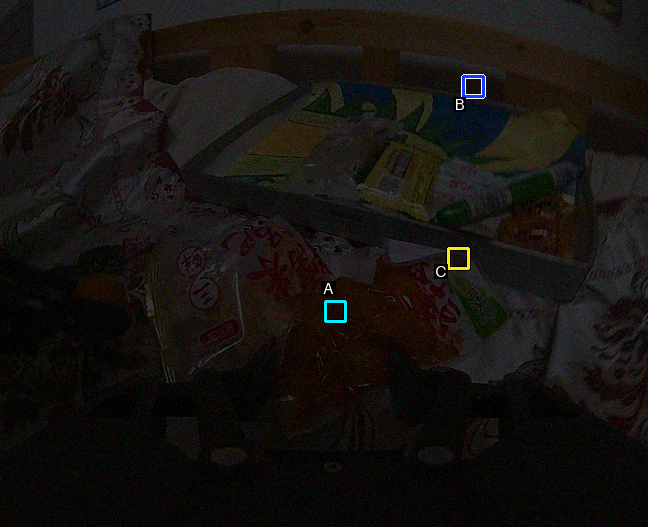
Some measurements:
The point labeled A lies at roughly 14.1 centimeters from the camera.
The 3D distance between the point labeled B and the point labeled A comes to 38.9 centimeters.
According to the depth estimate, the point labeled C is 15.9 centimeters from the camera.
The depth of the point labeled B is 38.0 centimeters.
